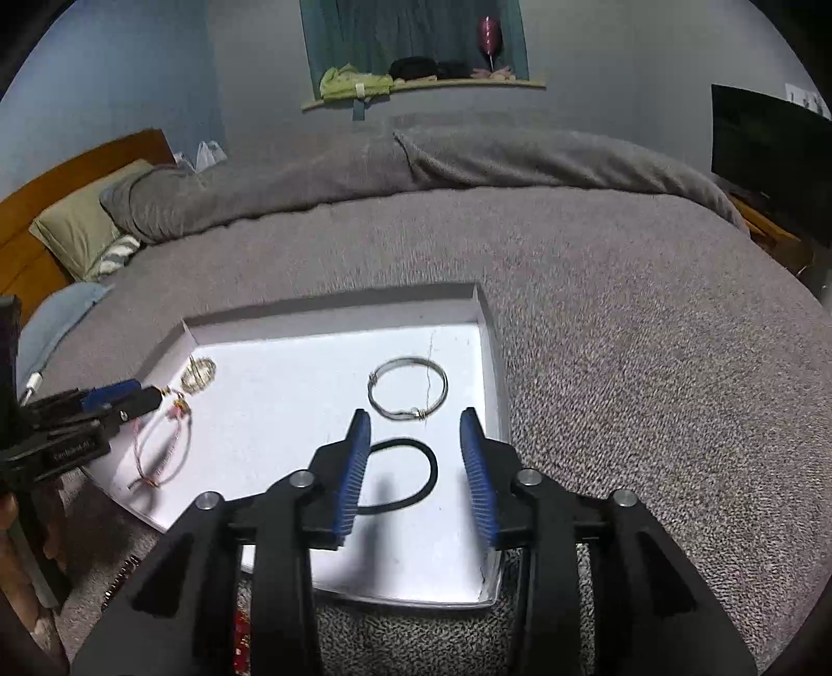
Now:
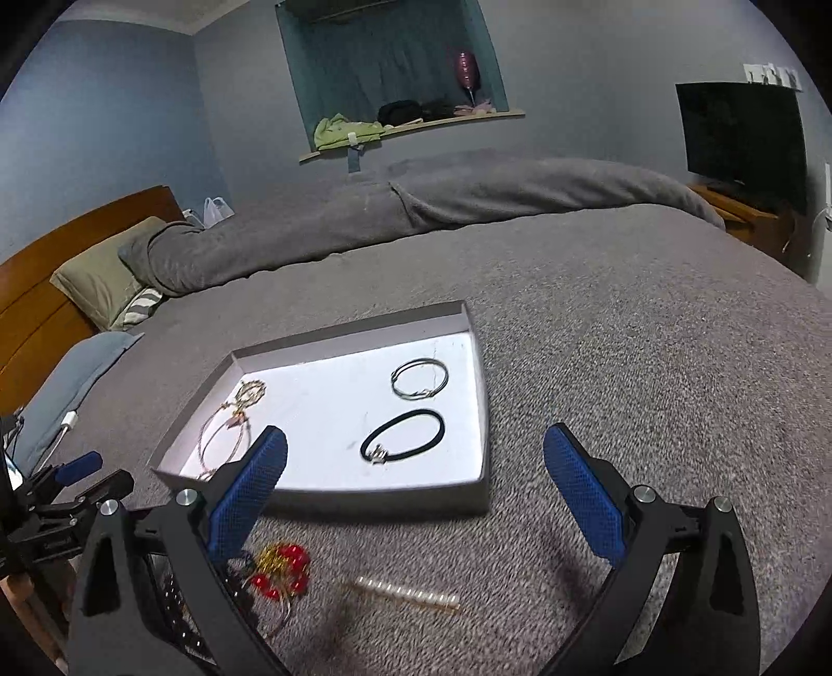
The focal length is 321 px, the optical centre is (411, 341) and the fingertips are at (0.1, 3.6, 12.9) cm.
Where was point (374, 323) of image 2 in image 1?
[358, 298]
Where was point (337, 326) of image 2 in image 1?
[313, 298]
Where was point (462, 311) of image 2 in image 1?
[474, 297]
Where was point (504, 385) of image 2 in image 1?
[525, 414]
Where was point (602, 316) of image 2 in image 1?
[648, 327]
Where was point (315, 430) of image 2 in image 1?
[266, 440]
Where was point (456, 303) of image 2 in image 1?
[467, 285]
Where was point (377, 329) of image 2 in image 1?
[360, 306]
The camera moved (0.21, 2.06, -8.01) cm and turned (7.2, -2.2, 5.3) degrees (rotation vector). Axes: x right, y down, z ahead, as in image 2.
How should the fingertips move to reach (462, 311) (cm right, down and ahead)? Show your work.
In image 1: (474, 297)
Lens distortion: small
Without the rotation = (474, 297) rotated by (-7.2, 2.2, -5.3) degrees = (484, 331)
Disparity in x = 484 - 462 = 22 px
Pixels from centre = 484 - 411 = 73 px
Depth = (focal length * move right - pixels from centre * move ahead) / disparity = (321 * 0.21 - 73 * (-8.01)) / 22 = (67.41 - (-584.73)) / 22 = 652.14 / 22 = 29.6 cm
Right of the camera = (x - centre x) * depth / focal length = (462 - 411) * 29.6 / 321 = 4.7 cm
Down from the camera = (y - centre y) * depth / focal length = (311 - 341) * 29.6 / 321 = -2.8 cm
From the fingertips = (right, down, depth) - fingertips = (4.7, -2.8, 29.6) - (0.1, 3.6, 12.9) = (4.6, -6.4, 16.7) cm
Would closing now pinch that exact spot? no
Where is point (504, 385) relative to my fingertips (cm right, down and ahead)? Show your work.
In image 1: (525, 414)
Lens distortion: small
Without the rotation = (525, 414) rotated by (-7.2, 2.2, -5.3) degrees = (552, 447)
Disparity in y = 447 - 385 = 62 px
Pixels from centre = 447 - 341 = 106 px
Depth = (focal length * move down - pixels from centre * move ahead) / disparity = (321 * 2.06 - 106 * (-8.01)) / 62 = (661.26 - (-849.06)) / 62 = 1510.32 / 62 = 24.4 cm
Right of the camera ≈ 7.3 cm
Down from the camera ≈ 3.5 cm
From the fingertips = (right, down, depth) - fingertips = (7.3, 3.5, 24.4) - (0.1, 3.6, 12.9) = (7.2, -0.1, 11.5) cm
Would closing now pinch that exact spot? no
